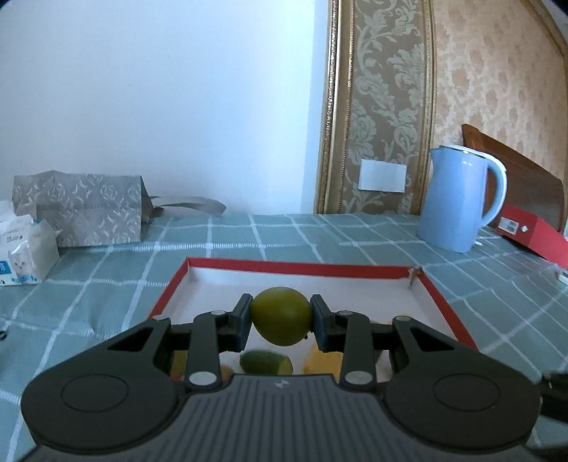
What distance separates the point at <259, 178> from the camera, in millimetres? 754
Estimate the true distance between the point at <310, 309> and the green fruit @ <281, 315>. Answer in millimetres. 15
